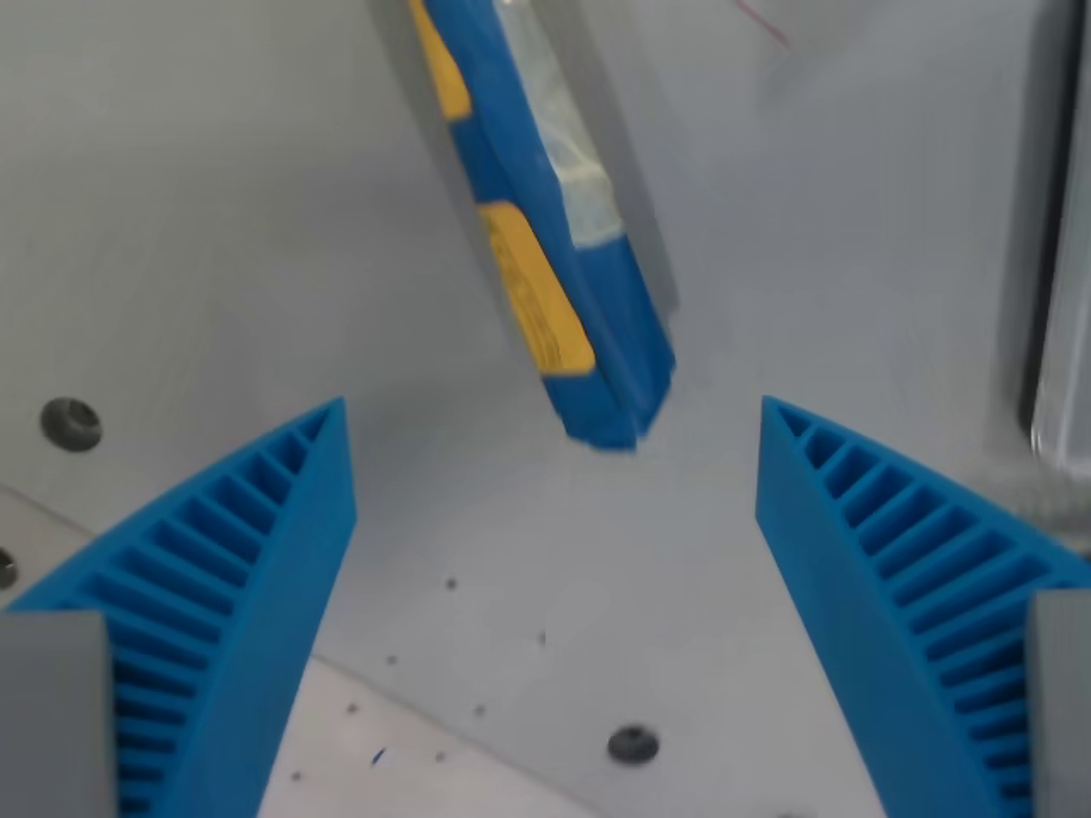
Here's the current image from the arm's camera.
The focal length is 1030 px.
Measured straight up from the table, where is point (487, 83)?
Its height is 3.3 centimeters.

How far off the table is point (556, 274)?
It's 3.0 centimeters up.

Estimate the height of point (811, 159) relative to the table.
Its height is 0.0 centimeters.

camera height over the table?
It's 28.0 centimeters up.

